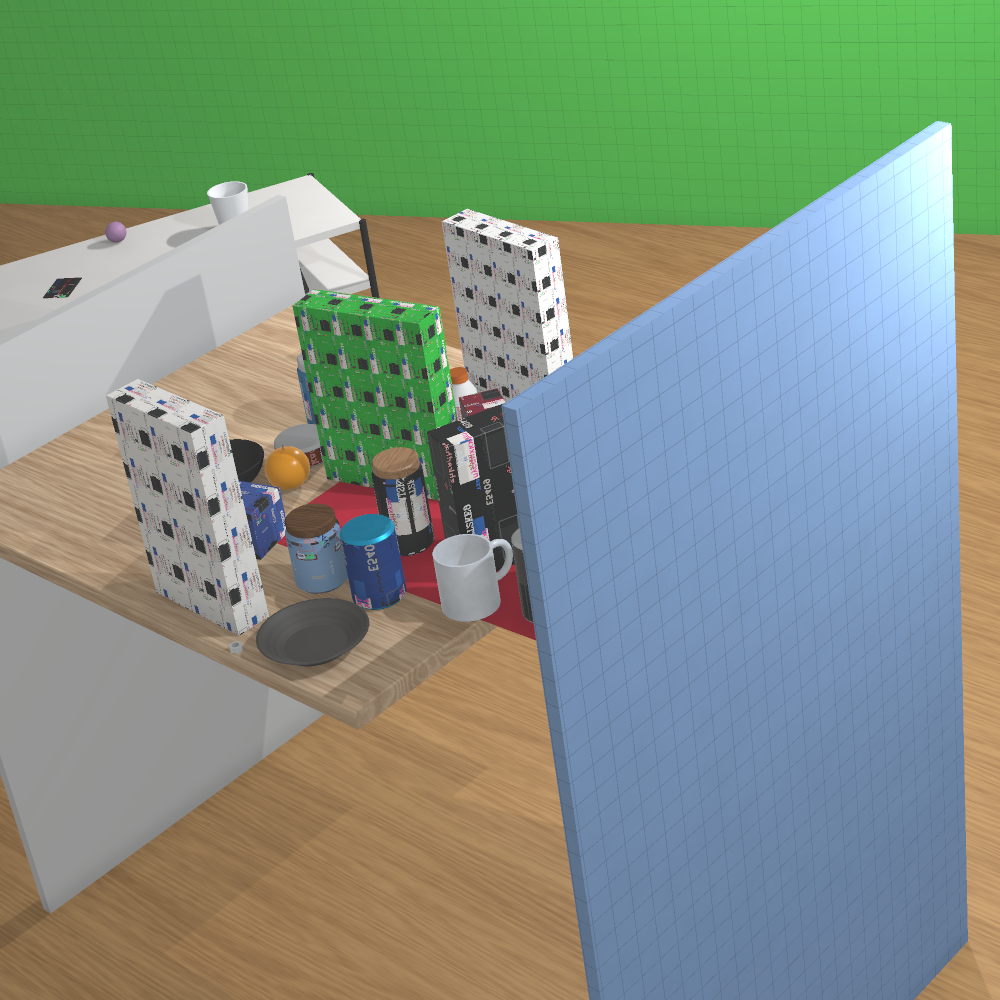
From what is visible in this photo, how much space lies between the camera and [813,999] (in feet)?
9.731

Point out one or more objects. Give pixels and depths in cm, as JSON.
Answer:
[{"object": "box", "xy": [374, 379], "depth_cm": 299.3}, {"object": "jar", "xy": [403, 498], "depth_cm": 288.5}]

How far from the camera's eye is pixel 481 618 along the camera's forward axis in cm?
278.4

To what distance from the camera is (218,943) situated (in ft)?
11.557

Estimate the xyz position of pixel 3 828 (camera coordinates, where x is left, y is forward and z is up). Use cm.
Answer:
(90.2, 385.9, -59.7)

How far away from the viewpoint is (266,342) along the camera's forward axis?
3566 millimetres

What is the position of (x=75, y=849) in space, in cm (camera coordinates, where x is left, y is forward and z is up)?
(72.8, 364.4, -59.9)

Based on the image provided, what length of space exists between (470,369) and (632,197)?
8.278 feet

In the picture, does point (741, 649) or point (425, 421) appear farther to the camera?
point (425, 421)

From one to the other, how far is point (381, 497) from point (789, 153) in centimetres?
288.0

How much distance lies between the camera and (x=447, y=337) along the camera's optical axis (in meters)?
5.310

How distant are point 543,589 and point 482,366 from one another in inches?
41.91

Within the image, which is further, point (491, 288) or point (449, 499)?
point (491, 288)

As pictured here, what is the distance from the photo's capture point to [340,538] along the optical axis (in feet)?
9.195

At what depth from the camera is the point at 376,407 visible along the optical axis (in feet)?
9.906

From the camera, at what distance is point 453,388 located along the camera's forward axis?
10.299 ft

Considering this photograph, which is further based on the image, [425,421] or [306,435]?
[306,435]

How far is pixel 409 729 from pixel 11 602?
34.23 inches
